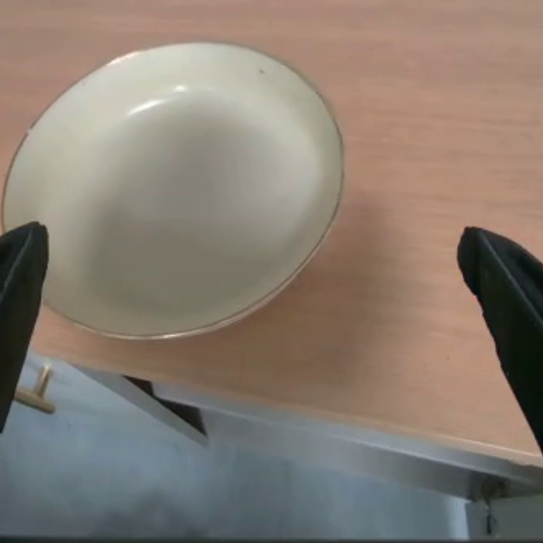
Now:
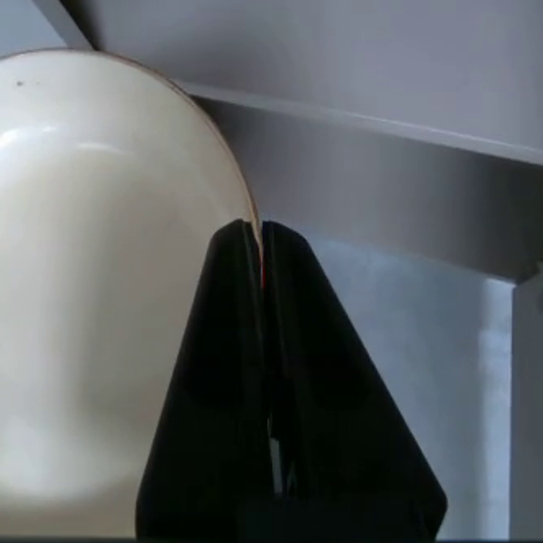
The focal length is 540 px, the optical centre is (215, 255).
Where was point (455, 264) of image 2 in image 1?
[419, 488]
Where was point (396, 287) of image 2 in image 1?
[373, 500]
